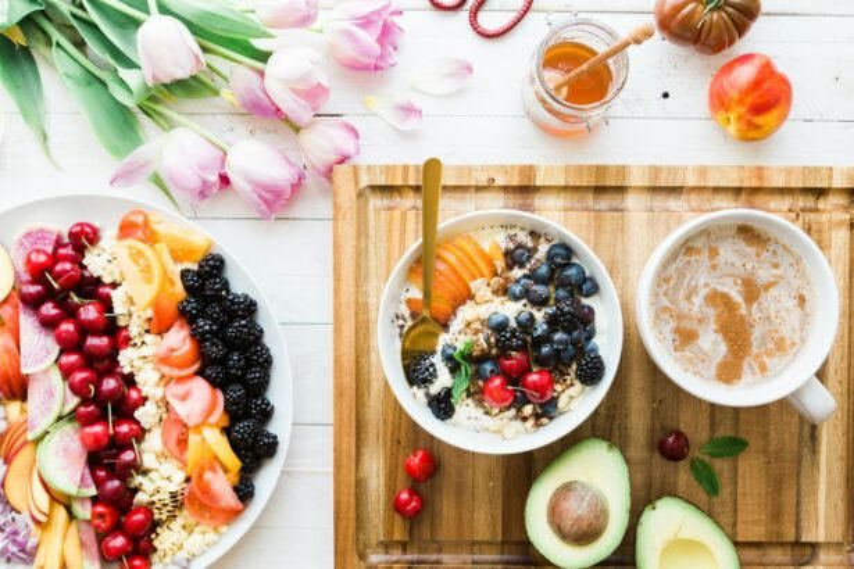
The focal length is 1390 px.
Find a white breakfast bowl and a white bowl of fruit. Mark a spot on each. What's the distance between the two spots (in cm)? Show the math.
White breakfast bowl: pixel (601, 337), depth ~ 87.4 cm
White bowl of fruit: pixel (503, 332), depth ~ 86.2 cm
Offset across the image ~ 6.3 cm
Depth offset = 87.4 - 86.2 = 1.2 cm
Straight-line distance = sqrt(offset across the image**2 + depth offset**2) = sqrt(6.3**2 + 1.2**2) = 6.4 cm
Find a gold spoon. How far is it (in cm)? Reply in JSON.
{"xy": [428, 258], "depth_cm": 85.7}
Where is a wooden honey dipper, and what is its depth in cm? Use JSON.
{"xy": [607, 54], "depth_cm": 89.5}
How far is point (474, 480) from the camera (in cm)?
92.5
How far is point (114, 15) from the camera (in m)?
0.944
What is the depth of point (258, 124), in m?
0.972
